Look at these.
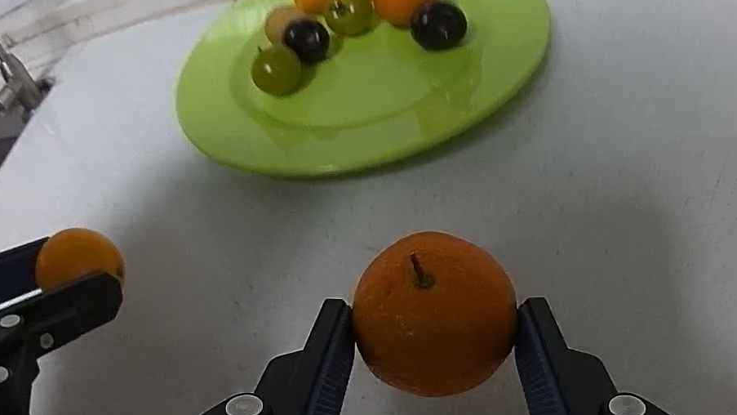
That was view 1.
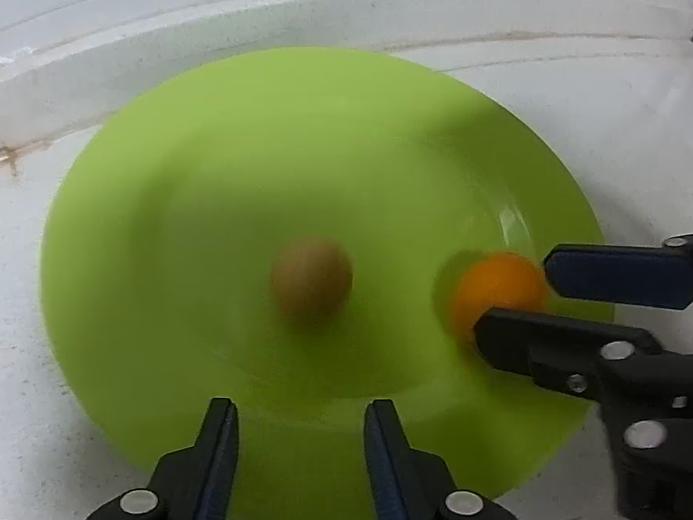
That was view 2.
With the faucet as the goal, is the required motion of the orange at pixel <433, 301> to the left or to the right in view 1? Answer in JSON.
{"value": "left"}

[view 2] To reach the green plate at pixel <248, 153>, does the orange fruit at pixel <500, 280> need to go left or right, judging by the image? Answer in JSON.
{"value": "left"}

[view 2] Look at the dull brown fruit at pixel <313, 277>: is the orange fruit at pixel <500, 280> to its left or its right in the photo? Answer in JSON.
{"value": "right"}

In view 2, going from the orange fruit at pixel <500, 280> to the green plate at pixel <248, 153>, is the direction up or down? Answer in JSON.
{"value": "up"}

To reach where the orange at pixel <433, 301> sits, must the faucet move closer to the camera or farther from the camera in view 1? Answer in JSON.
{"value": "closer"}

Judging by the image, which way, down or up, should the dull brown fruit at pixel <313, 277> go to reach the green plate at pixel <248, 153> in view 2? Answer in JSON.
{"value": "up"}

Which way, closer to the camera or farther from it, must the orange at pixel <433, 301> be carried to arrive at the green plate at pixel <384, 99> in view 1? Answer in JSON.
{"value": "farther"}

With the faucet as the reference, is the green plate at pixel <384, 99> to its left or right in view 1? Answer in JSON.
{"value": "right"}

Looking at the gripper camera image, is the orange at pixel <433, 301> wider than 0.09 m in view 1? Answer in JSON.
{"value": false}

